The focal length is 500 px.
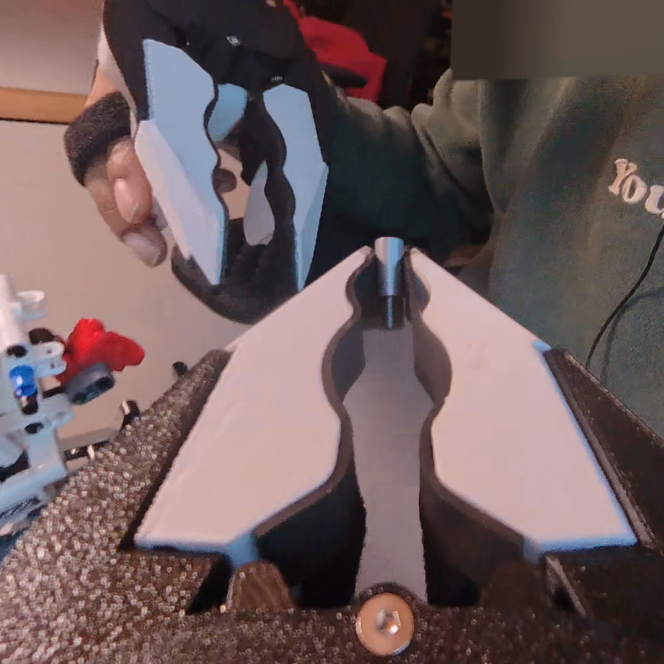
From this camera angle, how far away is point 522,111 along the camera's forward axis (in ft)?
0.996

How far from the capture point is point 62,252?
0.385m

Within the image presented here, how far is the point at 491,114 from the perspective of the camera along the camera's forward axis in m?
0.325

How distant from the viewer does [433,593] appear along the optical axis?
208mm

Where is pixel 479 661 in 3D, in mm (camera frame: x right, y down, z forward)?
(15, 32, 49)

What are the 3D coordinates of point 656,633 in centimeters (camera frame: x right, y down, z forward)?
(3.6, 3.3, 5.2)

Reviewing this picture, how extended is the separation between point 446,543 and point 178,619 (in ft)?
0.121

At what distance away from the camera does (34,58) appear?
0.670m

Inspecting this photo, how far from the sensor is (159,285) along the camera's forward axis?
1.199 ft

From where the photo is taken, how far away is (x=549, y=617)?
0.168 ft

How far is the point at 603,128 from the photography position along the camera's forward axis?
0.233 meters

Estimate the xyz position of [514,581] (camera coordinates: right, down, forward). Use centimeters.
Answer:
(2.2, 3.0, 5.8)

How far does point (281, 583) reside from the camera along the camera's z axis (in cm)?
6.1
